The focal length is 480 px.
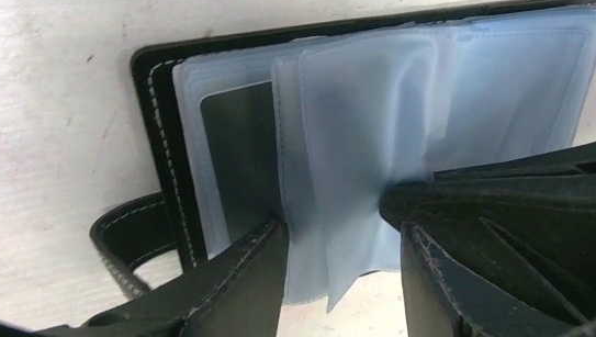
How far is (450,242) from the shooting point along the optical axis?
148 millimetres

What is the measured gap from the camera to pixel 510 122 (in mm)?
167

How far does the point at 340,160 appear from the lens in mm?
149

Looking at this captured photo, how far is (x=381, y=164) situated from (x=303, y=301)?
6.5cm

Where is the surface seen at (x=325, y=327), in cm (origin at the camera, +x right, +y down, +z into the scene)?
(1.2, 6.9, 20.5)

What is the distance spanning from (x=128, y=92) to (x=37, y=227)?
4.5cm

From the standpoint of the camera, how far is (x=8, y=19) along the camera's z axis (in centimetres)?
10.5

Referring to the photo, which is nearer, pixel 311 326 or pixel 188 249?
pixel 188 249

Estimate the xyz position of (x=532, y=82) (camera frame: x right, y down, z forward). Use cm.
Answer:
(8.4, -3.1, 16.0)

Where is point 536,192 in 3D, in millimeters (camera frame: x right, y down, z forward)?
(66, 7, 124)

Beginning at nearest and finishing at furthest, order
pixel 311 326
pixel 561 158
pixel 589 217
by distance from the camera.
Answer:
pixel 589 217 < pixel 561 158 < pixel 311 326

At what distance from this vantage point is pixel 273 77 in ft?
0.422

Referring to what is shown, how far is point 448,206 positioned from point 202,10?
9.0 centimetres

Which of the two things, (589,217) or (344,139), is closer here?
(589,217)

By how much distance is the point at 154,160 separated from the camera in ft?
0.433

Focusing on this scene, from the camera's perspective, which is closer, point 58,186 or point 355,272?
point 58,186

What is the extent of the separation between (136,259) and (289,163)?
0.175 feet

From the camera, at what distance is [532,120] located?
0.169 meters

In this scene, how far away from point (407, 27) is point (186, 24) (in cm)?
6.1

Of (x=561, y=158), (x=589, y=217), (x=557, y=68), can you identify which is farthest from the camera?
(x=557, y=68)

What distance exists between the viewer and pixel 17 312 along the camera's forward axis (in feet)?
0.478

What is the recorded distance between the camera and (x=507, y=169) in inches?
5.56
